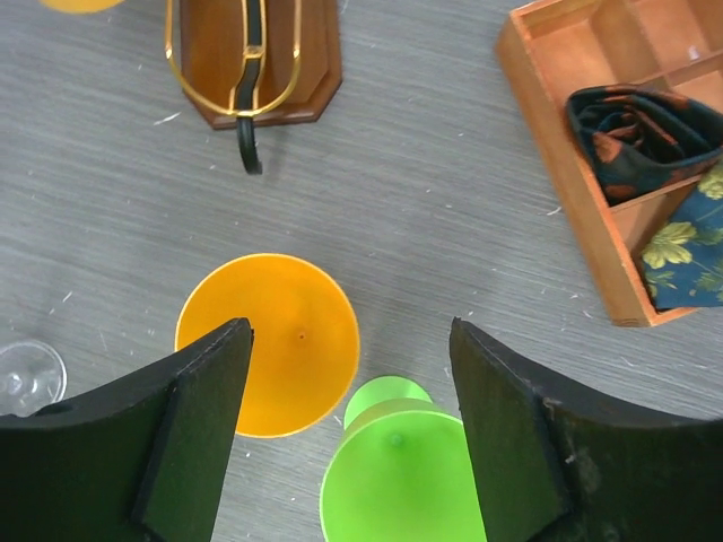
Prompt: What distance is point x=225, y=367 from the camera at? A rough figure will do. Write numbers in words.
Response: one hundred twenty-one millimetres

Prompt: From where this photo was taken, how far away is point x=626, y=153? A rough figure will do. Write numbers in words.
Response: three hundred seven millimetres

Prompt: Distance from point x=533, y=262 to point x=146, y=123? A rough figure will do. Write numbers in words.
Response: three hundred fifty-four millimetres

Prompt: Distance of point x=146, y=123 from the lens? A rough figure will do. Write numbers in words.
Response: three hundred eighty-seven millimetres

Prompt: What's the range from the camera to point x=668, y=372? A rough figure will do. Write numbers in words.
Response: three hundred fifty-four millimetres

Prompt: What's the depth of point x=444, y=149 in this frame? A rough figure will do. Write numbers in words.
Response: three hundred seventy-nine millimetres

